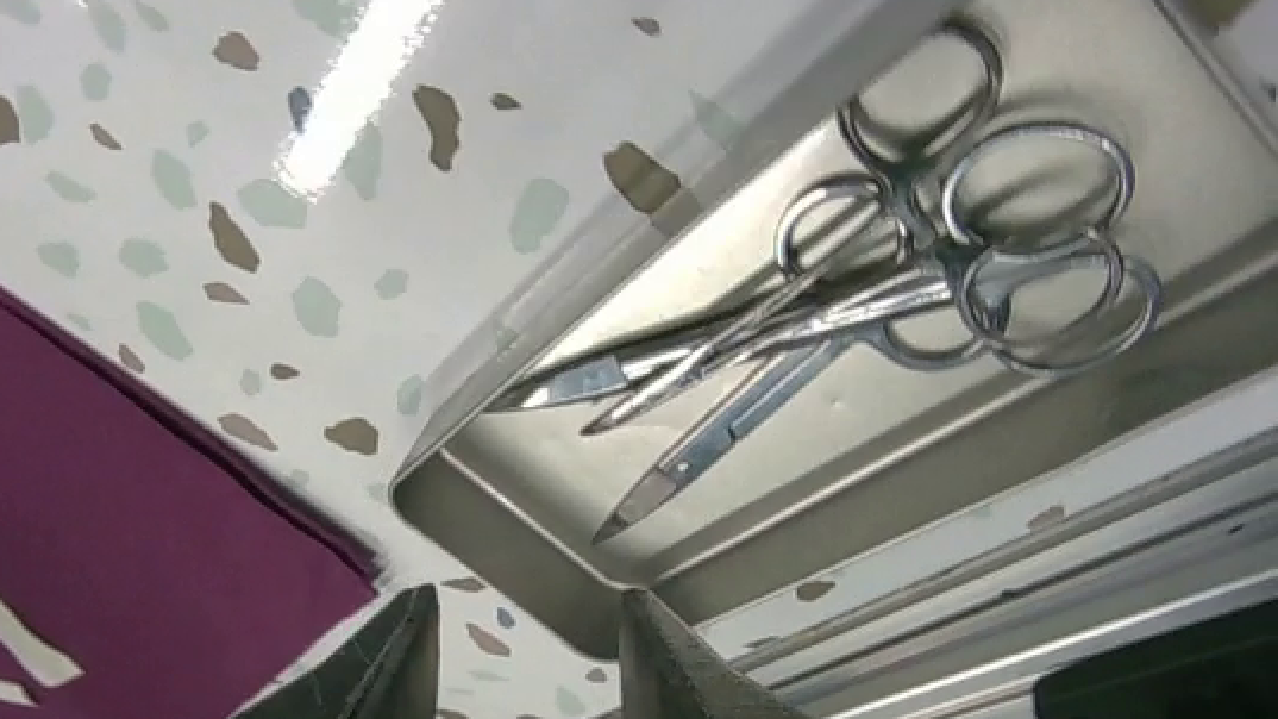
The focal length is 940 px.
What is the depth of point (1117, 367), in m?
0.19
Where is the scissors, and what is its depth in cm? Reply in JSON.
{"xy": [979, 267], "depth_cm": 18.8}
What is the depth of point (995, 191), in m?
0.18
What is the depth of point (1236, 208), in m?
0.17
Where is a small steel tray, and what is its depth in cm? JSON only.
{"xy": [884, 448], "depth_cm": 23.3}
